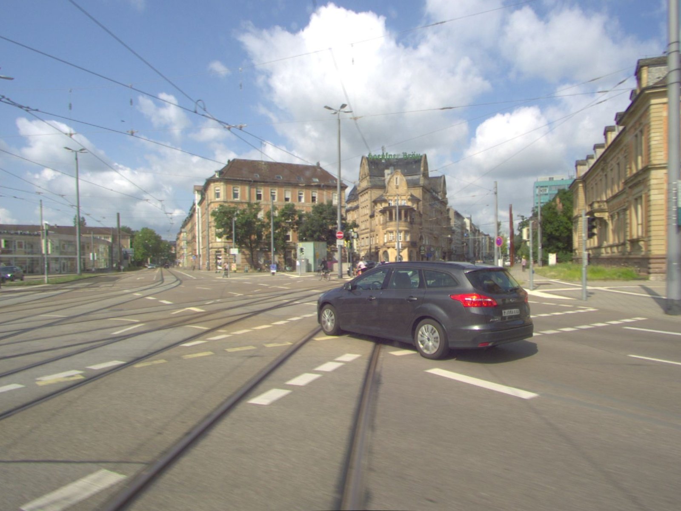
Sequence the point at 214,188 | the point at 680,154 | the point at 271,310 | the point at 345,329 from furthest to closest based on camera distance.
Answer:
the point at 214,188 → the point at 680,154 → the point at 271,310 → the point at 345,329

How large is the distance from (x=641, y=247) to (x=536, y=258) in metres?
44.0

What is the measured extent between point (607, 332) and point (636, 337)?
58cm

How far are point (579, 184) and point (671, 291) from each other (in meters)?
45.1

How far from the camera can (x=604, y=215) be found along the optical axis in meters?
38.4

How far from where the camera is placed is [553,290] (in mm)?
20213

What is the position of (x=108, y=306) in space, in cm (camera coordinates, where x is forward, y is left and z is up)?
(1542, 831, -176)

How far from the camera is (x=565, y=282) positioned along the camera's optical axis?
24.4 metres

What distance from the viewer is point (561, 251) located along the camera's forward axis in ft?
213

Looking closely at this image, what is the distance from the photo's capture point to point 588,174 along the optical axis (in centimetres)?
4655

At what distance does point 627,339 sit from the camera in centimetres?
805

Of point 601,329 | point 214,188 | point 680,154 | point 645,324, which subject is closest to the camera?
point 601,329

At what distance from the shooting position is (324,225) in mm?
69395

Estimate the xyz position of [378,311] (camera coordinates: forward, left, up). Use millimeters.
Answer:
(7038, -651, -917)

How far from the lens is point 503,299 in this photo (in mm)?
6143

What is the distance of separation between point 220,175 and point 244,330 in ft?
227

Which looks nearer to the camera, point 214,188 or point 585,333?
point 585,333

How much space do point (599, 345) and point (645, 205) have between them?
21619 mm

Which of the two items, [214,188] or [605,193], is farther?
[214,188]

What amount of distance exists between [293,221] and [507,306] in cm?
7026

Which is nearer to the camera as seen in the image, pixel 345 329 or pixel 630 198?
pixel 345 329

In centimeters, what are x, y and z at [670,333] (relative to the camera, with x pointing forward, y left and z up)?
(885, -728, -165)

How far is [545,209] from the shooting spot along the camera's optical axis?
66687 mm
